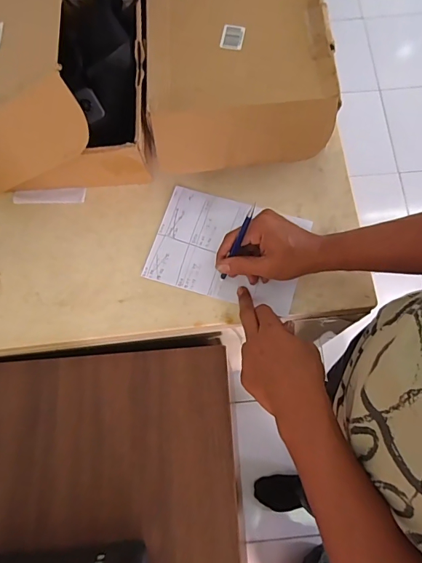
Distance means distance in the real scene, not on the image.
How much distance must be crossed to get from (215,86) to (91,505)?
22.27 inches

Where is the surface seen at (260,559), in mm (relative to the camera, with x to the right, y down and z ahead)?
(141, 766, 1153)

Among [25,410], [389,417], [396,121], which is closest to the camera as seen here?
[389,417]

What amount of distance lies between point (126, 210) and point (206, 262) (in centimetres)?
14.5

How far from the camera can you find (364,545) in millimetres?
313

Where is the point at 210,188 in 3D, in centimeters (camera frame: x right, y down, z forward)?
(0.1, -13.8, 59.8)

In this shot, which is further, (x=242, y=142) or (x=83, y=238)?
(x=83, y=238)

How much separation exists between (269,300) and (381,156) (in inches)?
56.79

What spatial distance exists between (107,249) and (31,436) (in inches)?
10.44

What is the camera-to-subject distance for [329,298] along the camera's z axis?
54.9cm

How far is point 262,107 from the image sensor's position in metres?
0.516

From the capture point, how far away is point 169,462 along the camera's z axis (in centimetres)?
56.2

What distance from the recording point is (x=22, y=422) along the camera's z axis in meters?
0.569

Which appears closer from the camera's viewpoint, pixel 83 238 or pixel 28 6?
pixel 28 6

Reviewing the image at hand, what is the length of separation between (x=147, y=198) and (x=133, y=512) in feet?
1.384

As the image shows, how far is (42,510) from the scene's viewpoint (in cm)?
53.6

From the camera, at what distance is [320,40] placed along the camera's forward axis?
0.536 metres

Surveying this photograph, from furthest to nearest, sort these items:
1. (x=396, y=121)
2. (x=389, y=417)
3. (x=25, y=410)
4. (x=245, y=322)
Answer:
(x=396, y=121)
(x=25, y=410)
(x=245, y=322)
(x=389, y=417)

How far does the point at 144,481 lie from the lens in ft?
1.814

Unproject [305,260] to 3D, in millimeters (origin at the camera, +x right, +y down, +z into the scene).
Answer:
(118, -28, 497)

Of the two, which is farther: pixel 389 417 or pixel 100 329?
pixel 100 329

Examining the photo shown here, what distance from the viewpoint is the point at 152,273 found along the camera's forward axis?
1.887ft

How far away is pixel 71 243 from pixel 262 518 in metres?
1.004
